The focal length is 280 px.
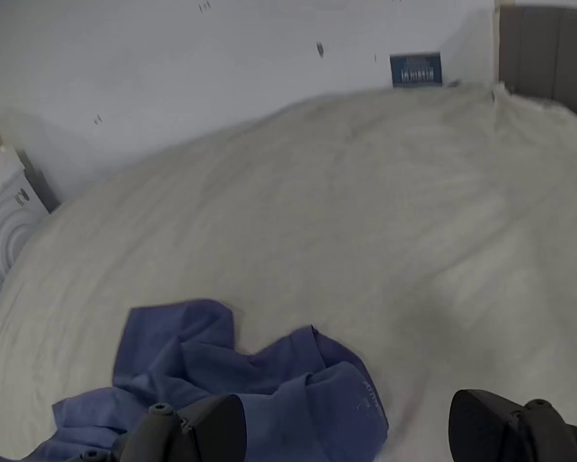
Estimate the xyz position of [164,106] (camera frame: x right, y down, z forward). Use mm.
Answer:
(-508, -498, 994)

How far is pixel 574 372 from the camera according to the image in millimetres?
110

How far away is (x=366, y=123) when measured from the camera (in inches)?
21.65

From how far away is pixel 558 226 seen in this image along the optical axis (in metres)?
0.203

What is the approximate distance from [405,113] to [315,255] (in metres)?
0.445

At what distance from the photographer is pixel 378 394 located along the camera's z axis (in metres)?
0.171

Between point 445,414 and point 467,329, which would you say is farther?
point 467,329

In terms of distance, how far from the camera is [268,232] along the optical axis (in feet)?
1.174

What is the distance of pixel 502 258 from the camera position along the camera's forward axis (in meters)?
0.209

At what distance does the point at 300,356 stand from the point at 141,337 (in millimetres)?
206

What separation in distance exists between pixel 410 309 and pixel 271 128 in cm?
63.4

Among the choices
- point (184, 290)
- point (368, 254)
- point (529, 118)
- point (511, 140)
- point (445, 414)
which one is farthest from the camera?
point (529, 118)

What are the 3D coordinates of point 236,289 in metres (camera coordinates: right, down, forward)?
(-0.059, 0.063, 0.301)

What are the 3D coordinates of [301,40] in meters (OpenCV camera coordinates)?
(0.010, -0.638, 0.801)

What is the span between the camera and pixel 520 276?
0.188 meters

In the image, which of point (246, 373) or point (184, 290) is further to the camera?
point (184, 290)

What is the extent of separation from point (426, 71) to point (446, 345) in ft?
3.111

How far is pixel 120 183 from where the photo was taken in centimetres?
89.1

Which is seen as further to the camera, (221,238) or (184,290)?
(221,238)

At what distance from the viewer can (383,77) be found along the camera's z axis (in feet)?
2.732

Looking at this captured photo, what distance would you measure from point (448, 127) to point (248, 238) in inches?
16.07

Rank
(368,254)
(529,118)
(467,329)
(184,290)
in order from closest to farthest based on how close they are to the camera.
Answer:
(467,329) → (368,254) → (184,290) → (529,118)

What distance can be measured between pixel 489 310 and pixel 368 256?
130 mm
